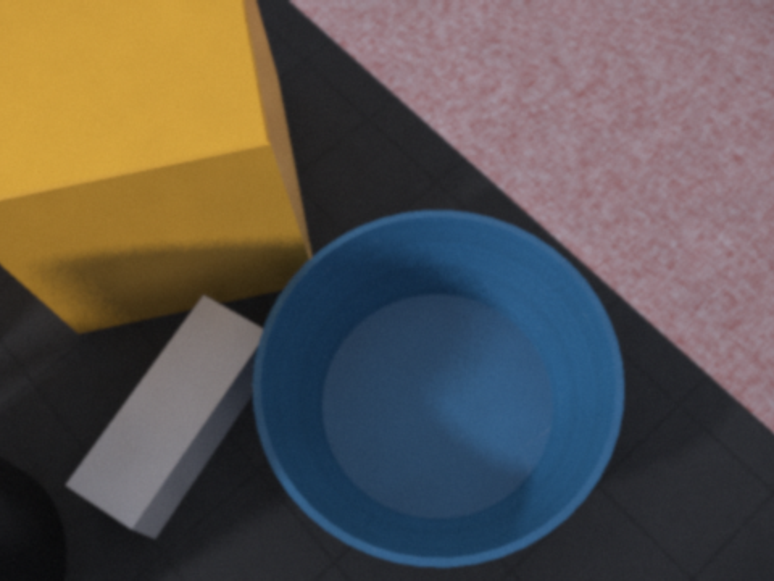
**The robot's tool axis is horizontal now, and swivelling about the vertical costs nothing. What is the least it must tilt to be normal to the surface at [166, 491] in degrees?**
Approx. 1°

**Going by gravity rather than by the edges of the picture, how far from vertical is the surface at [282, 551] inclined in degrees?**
Approx. 90°

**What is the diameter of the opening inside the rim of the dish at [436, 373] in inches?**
Approx. 4.0 in

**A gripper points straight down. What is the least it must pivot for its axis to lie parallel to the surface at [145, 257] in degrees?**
Approx. 0°

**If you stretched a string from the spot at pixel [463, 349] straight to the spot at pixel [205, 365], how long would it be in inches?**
Approx. 3.3 in

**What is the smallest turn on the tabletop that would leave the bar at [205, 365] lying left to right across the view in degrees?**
Approx. 59°

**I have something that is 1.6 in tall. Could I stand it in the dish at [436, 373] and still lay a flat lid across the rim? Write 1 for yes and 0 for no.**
0

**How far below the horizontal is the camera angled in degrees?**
Approx. 67°

